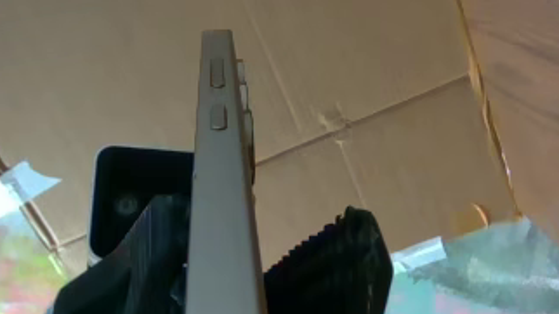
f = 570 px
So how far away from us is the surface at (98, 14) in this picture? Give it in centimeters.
Approx. 64.1cm.
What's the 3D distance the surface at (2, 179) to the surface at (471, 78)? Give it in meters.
Approx. 0.602m.
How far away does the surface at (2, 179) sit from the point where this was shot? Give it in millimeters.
Approx. 704mm.
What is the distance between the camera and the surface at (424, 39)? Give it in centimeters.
Approx. 68.6cm.
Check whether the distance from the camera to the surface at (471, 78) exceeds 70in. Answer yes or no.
No.
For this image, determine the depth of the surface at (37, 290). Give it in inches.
Approx. 30.3in.
